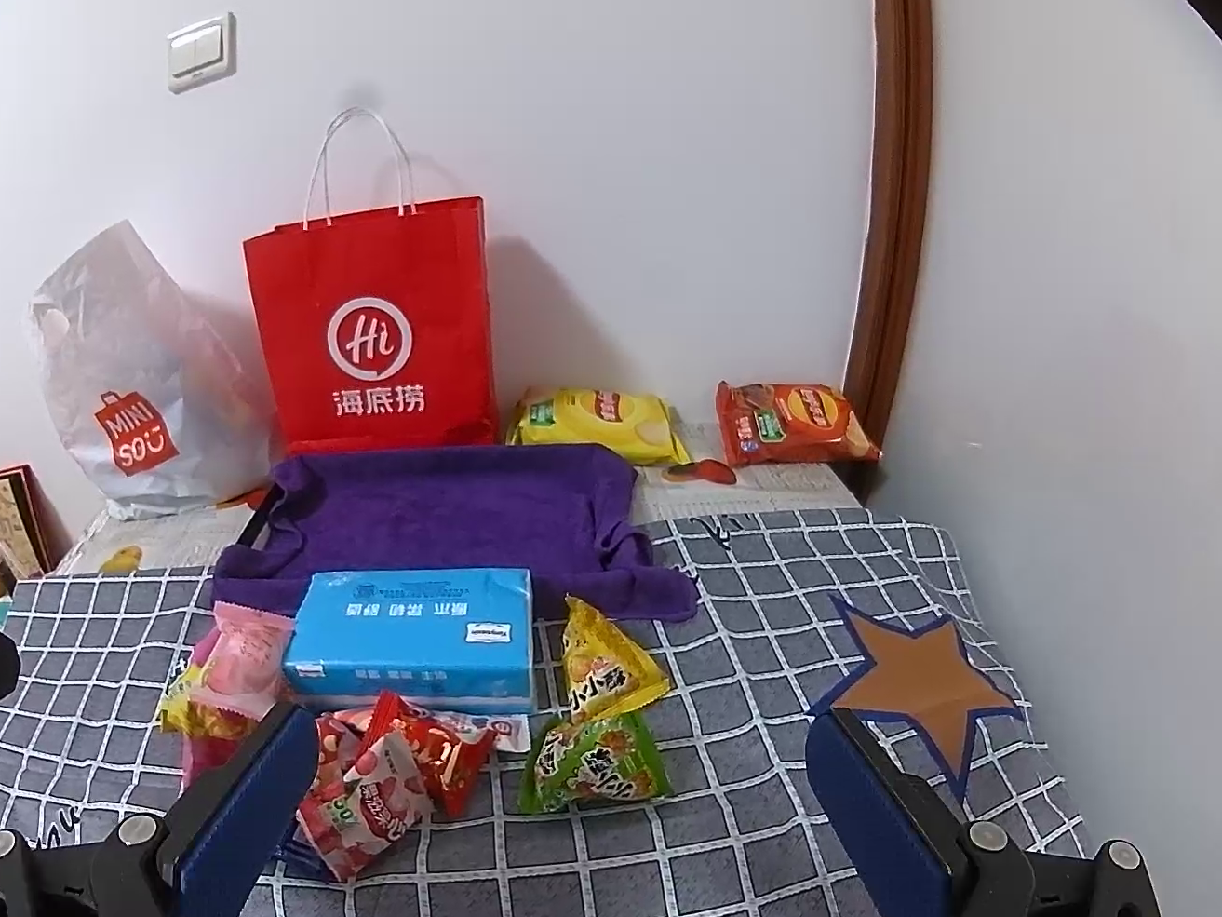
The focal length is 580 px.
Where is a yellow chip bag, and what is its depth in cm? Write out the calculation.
Position in the image: (632, 424)
Edge pixels: (515, 417), (675, 433)
Size in the image = sqrt((675 - 515)**2 + (433 - 417)**2) = 161 px
Actual size ~ 17.3 cm
Distance from the camera = focal length * actual size / size in the image = 580 * 17.3 / 161 = 62.3 cm
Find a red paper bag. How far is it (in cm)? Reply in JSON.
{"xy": [373, 307], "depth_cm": 47.8}
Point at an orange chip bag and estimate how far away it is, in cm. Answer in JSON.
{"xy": [766, 421], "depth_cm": 61.6}
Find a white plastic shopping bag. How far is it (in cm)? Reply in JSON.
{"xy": [156, 404], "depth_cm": 45.6}
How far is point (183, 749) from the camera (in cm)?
30.7
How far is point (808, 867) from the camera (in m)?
0.260
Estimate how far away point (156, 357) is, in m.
0.426
